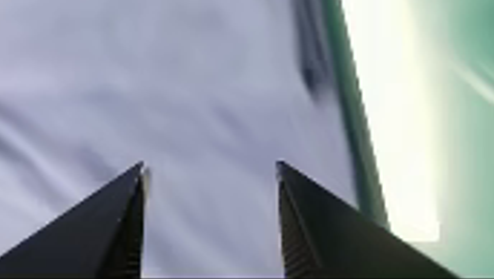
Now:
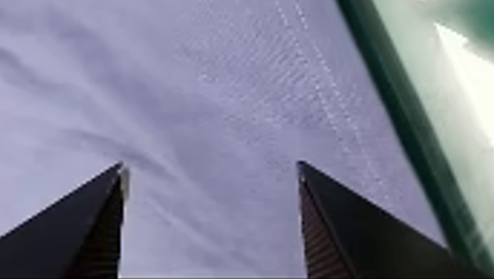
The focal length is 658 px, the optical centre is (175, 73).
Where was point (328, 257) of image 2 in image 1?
on the gripper
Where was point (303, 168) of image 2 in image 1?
on the gripper
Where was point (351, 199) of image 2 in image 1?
on the gripper
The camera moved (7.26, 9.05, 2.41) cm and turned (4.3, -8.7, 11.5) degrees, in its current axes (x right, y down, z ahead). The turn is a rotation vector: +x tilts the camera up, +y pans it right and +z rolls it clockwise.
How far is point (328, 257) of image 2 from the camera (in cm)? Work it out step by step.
Match in image 1: it moves with the camera, so can't triangulate
Estimated depth ≈ 16.3 cm
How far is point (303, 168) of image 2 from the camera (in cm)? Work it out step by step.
Match in image 1: it moves with the camera, so can't triangulate
Estimated depth ≈ 19.1 cm
